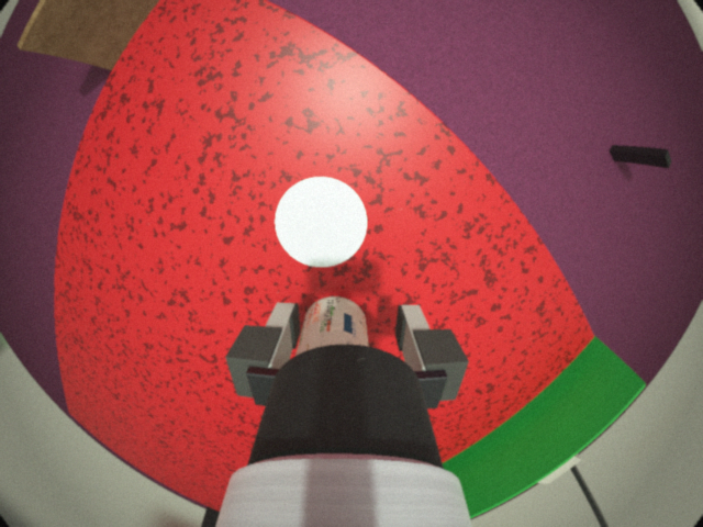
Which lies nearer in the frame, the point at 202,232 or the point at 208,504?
the point at 202,232

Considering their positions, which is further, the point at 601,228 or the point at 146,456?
the point at 601,228

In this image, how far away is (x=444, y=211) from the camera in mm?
250

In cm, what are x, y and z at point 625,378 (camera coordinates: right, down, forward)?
(45.6, 19.1, 24.8)

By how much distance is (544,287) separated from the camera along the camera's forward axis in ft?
0.927

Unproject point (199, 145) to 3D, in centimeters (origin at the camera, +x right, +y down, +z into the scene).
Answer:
(-15.3, -11.8, 22.2)

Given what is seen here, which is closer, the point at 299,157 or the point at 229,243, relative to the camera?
the point at 299,157

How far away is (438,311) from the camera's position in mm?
288

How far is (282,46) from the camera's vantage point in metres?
0.191

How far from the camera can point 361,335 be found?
0.231 meters

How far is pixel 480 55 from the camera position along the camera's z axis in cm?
76.2

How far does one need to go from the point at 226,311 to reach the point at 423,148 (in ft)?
0.893

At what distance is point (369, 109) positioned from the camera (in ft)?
0.711

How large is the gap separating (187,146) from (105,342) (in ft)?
1.205

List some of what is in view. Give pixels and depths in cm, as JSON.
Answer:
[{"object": "coaster", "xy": [321, 222], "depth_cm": 24.8}]

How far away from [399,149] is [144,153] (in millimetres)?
275

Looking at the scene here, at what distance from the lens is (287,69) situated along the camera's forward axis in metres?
0.201

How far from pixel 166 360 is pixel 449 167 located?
17.53 inches
